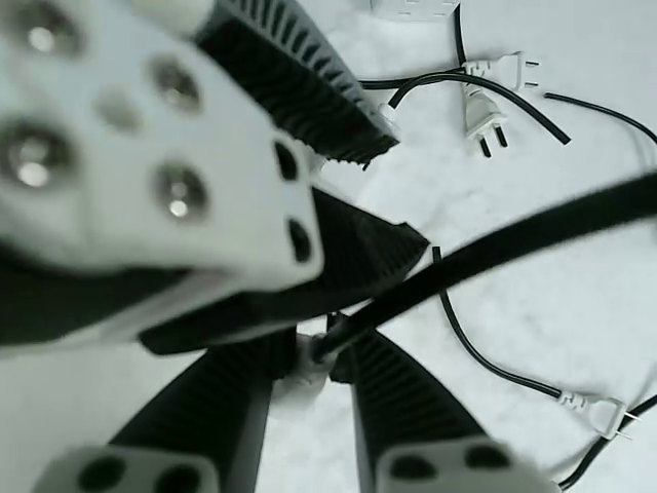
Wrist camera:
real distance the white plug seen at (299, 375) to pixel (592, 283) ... 24.0 centimetres
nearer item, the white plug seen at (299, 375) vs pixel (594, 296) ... The white plug seen at (299, 375)
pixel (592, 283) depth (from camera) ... 29.2 centimetres
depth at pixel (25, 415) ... 21.1 centimetres
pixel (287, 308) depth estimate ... 7.0 centimetres
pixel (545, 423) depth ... 27.8 centimetres
